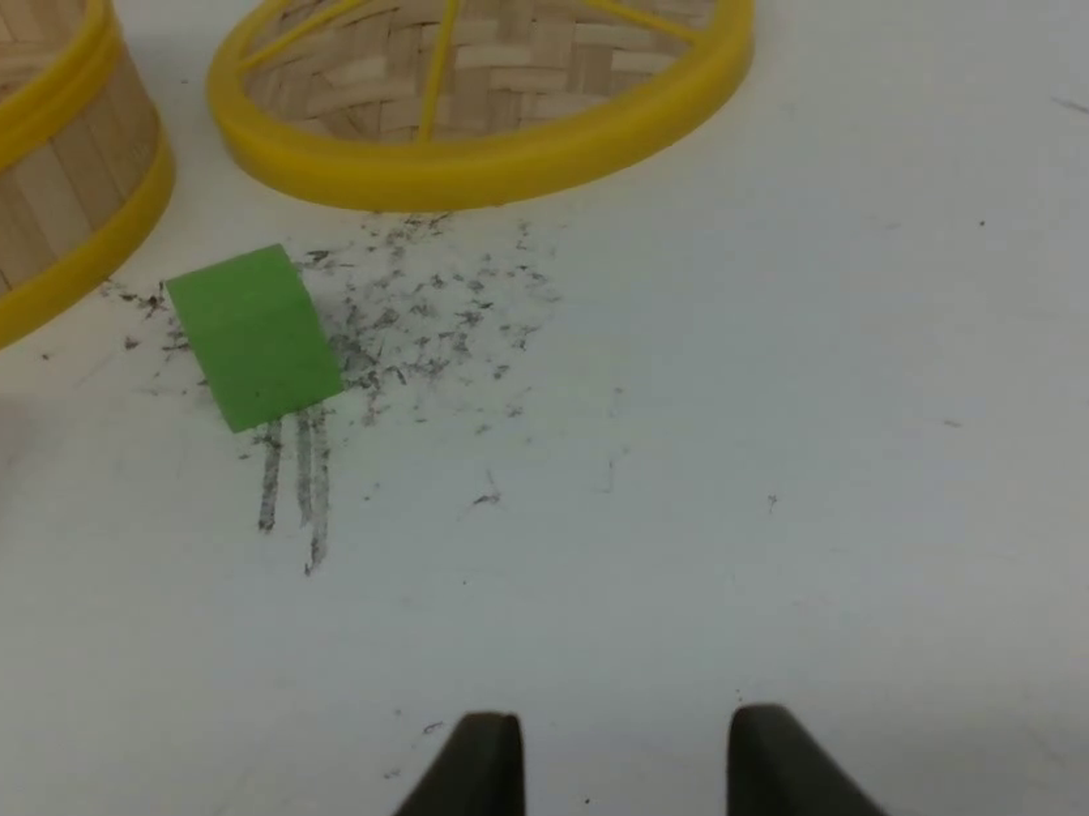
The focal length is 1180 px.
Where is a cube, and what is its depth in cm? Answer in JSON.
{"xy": [255, 337], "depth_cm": 32.5}
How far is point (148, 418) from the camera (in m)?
0.351
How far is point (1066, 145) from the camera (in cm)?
38.8
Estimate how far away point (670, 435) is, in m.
0.315
